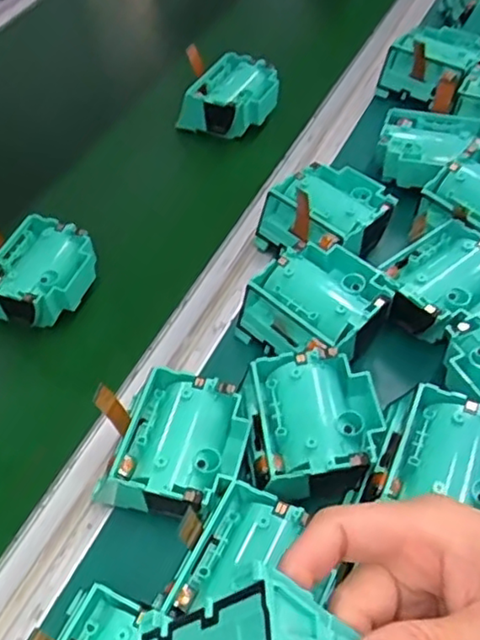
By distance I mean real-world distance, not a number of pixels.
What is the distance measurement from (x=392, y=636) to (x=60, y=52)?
780mm

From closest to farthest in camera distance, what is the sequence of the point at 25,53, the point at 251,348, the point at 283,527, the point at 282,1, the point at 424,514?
the point at 424,514 → the point at 283,527 → the point at 251,348 → the point at 25,53 → the point at 282,1

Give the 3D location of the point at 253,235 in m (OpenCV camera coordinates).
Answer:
(0.010, -0.064, 0.478)

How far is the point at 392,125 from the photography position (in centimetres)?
49.2

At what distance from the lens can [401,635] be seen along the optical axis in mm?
182

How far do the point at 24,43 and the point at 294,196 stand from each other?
482 mm

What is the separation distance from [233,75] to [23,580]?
449 millimetres

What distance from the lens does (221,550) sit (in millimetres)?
298

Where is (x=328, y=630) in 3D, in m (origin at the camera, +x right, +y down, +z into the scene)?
(0.025, 0.090, 0.183)

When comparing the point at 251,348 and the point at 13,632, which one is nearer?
the point at 13,632

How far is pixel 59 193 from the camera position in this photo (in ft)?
2.318

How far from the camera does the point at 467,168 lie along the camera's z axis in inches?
17.59

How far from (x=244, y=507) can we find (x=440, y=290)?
7.18 inches

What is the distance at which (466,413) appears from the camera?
340 mm

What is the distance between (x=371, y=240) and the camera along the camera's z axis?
45.0 centimetres

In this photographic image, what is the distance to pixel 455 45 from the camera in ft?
1.823

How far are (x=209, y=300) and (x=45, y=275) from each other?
11.4 cm

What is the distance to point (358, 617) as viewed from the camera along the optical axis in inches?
7.77

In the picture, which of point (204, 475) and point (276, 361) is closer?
point (204, 475)

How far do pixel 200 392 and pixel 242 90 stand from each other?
31.1 centimetres

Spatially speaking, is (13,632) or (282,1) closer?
(13,632)

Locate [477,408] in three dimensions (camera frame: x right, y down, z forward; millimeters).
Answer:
(126, 47, 341)

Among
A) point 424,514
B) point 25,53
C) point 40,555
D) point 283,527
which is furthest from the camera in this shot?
point 25,53
